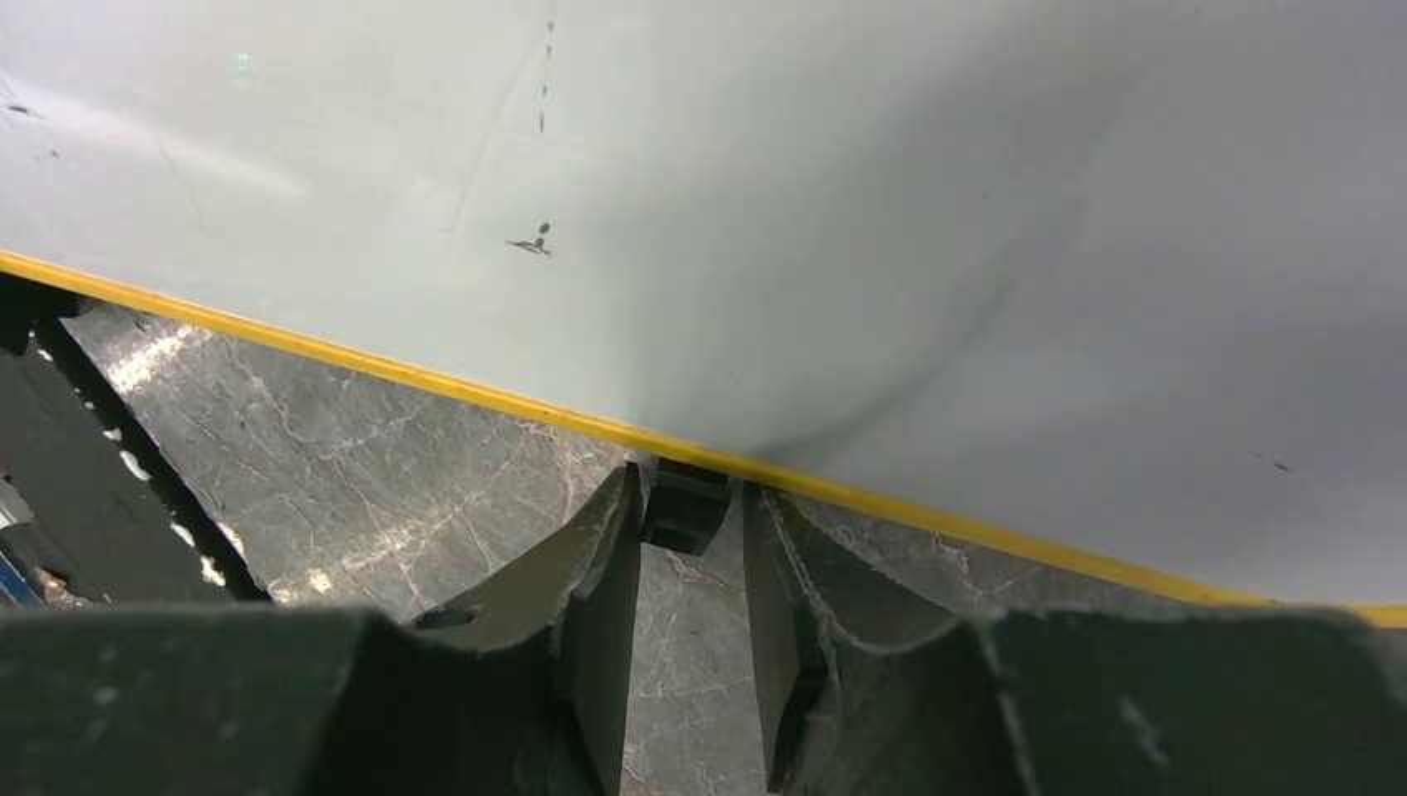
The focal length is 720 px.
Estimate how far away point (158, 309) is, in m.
0.154
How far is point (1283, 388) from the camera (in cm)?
12.2
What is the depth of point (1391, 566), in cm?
13.0
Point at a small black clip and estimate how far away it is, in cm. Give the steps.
Location: (686, 503)
Opposite edges: (674, 552), (698, 469)
Size in the image = √((698 − 674)² + (552 − 469)²) = 86 px
True size ≈ 1.8 cm
Distance from the camera = focal length × true size ÷ size in the image = 720 × 1.8 ÷ 86 = 15.1 cm
